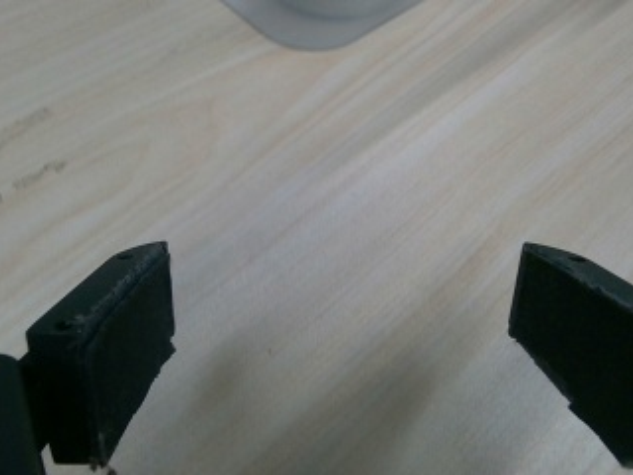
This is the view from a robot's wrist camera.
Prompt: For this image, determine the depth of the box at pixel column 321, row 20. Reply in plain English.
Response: Close to 0.189 meters.

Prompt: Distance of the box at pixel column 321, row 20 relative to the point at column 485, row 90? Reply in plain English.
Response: Approximately 0.077 meters.

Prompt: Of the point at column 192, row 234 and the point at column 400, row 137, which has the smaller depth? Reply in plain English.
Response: The point at column 192, row 234, by the look of it.

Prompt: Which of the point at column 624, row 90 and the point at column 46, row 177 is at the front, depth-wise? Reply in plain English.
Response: The point at column 46, row 177, by the look of it.

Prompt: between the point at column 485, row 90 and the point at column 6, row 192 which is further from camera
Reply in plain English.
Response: The point at column 485, row 90 is further.

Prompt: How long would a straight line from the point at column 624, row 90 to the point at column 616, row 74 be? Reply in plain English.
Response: Just about 0.009 meters.

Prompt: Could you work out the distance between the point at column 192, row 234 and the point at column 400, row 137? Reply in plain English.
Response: About 0.083 meters, straight-line.

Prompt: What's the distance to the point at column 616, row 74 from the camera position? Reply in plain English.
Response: The point at column 616, row 74 sits about 0.182 meters away.

